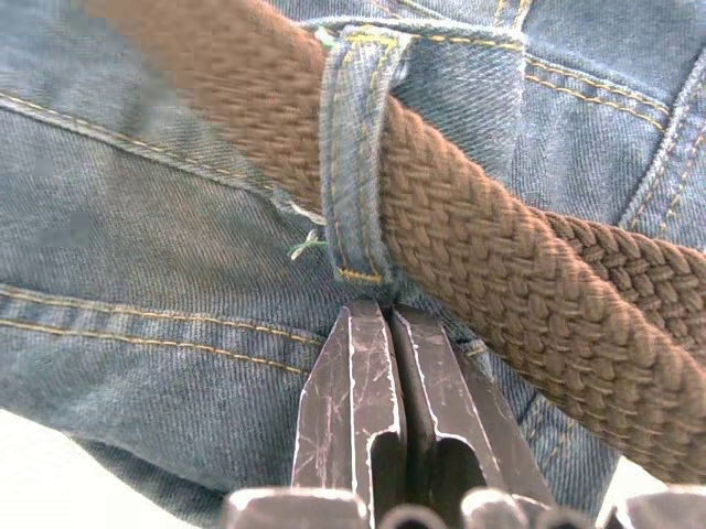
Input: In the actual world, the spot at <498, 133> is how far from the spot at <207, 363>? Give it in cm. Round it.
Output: About 8 cm.
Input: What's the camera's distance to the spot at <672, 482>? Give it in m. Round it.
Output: 0.07 m or so.
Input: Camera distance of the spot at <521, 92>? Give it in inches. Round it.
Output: 4 in or so.
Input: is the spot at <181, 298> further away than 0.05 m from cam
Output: yes
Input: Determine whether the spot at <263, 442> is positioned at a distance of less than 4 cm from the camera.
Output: no
